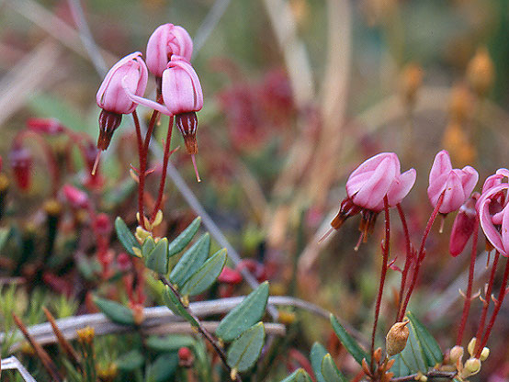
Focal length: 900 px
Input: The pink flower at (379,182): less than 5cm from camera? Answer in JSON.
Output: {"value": false}
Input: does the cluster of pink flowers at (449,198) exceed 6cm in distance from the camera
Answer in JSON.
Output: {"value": true}
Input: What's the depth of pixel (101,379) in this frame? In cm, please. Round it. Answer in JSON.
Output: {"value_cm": 13}
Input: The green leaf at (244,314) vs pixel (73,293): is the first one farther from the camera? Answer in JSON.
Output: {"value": false}
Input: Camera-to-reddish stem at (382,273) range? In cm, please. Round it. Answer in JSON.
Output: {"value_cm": 12}
